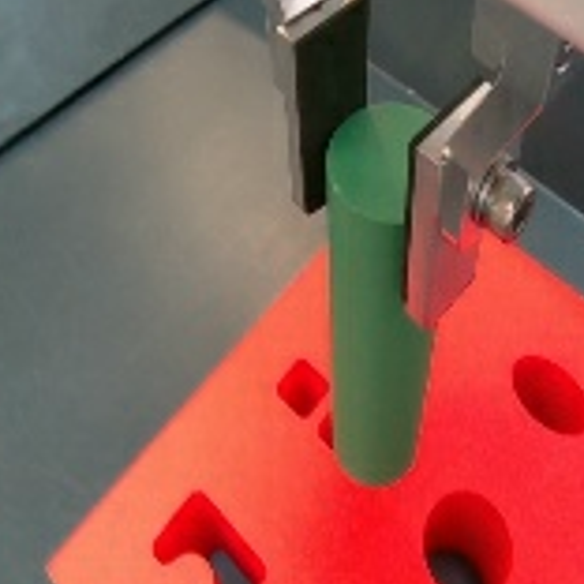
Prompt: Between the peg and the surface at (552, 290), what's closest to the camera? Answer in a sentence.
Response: That's the peg.

